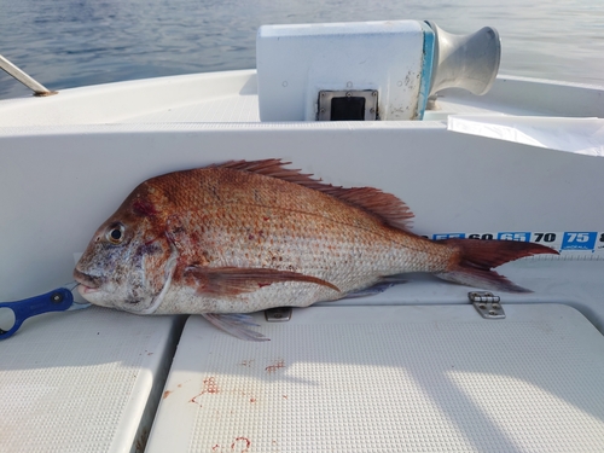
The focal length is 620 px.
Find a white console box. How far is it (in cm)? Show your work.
Location: (343, 67)
Edges: (257, 71), (431, 62)
Apparent size = sqrt((431 - 257)^2 + (71 - 62)^2) = 174 px
Actual size ≈ 32.0 cm
Depth = focal length * actual size / apparent size = 620 * 32.0 / 174 = 114.0 cm
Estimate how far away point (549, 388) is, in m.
0.89
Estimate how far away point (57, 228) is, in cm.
109.1
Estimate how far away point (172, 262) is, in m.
0.99
